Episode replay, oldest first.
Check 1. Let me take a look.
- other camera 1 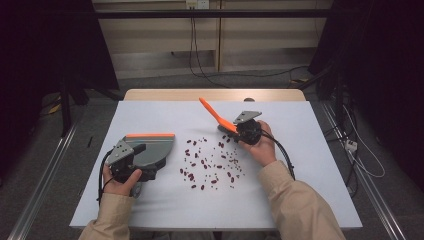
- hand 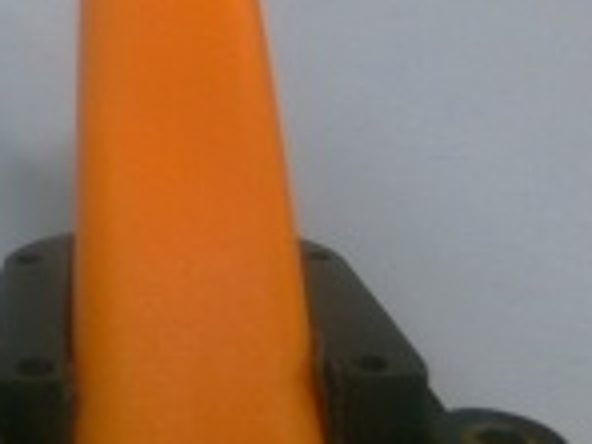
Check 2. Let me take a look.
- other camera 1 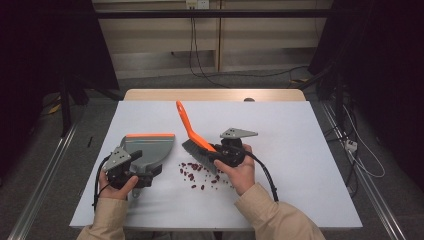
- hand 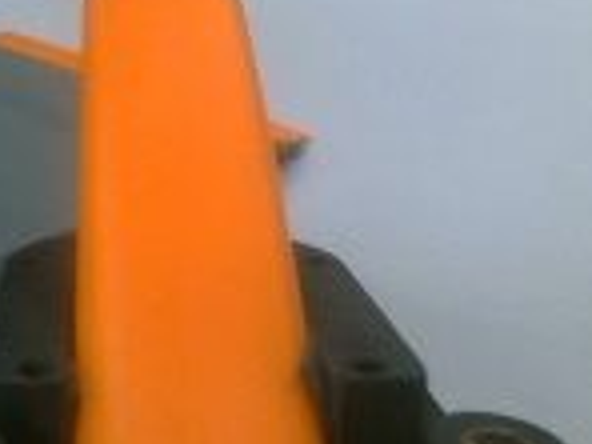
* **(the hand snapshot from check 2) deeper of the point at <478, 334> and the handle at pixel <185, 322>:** the point at <478, 334>
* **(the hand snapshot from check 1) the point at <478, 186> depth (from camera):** 204 mm
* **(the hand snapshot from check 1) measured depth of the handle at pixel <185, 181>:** 85 mm
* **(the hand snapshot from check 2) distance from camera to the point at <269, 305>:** 84 mm
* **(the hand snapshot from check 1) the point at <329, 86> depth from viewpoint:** 206 mm
